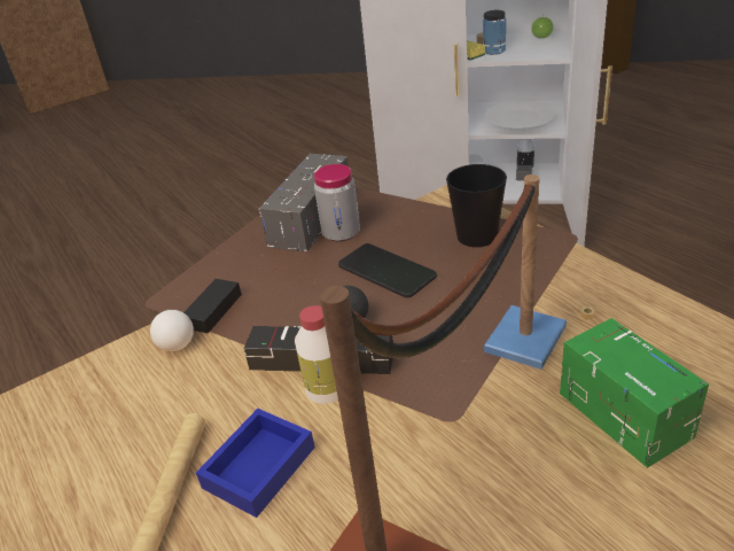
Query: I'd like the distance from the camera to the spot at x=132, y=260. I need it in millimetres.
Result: 2356
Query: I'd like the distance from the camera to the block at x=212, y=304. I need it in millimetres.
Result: 987
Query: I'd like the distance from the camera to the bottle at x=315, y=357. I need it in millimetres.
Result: 795
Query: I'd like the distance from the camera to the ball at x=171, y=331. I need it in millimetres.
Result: 915
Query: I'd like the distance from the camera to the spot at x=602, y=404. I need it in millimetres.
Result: 744
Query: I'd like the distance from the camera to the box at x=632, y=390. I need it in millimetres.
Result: 696
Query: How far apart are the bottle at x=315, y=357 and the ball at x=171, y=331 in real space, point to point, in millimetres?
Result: 234
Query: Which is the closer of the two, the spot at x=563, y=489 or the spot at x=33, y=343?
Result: spot at x=563, y=489
